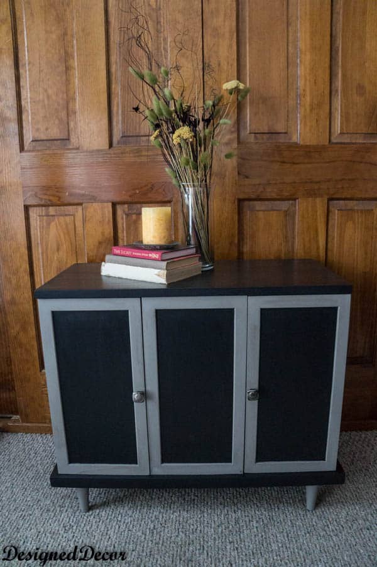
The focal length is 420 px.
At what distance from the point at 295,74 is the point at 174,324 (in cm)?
103

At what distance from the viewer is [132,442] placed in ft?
4.14

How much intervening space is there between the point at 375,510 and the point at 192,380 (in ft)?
2.42

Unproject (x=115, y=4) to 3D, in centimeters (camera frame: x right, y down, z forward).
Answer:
(-26, -99, 149)

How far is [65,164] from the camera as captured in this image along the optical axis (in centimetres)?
159

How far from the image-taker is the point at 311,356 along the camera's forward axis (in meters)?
1.21

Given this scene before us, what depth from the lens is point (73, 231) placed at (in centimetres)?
165

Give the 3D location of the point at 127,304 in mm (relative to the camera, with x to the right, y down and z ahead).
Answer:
(-170, 58, 1164)

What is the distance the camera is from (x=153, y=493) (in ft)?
4.68

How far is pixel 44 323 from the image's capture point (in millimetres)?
1194

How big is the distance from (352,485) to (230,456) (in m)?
0.51

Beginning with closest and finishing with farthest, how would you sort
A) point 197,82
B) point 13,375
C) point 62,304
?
1. point 62,304
2. point 197,82
3. point 13,375

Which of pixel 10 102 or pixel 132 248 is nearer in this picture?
pixel 132 248

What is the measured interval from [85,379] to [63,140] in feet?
3.00

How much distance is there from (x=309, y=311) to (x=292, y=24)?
1050mm

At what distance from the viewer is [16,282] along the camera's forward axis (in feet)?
5.55

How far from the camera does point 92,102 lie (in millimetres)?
1540

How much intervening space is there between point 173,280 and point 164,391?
1.07ft

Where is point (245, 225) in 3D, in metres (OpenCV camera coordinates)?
(0.22, -0.22, 1.62)

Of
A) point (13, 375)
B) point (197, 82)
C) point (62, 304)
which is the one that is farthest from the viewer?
point (13, 375)

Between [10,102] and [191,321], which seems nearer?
[191,321]

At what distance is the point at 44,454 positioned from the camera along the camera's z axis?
164 centimetres

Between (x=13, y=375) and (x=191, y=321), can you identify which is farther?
(x=13, y=375)
